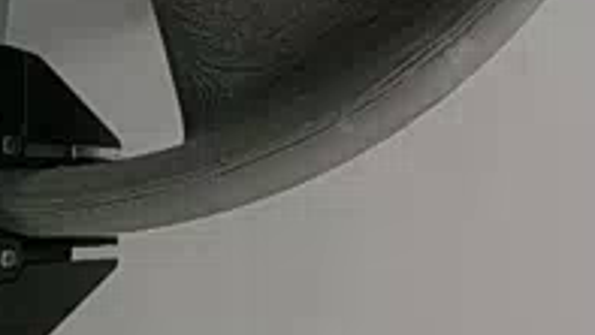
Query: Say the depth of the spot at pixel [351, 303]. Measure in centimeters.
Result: Approx. 32.9 centimeters.
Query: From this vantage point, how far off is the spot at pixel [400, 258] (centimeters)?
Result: Approx. 32.6 centimeters.
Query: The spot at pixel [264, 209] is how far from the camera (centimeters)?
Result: Approx. 33.7 centimeters.
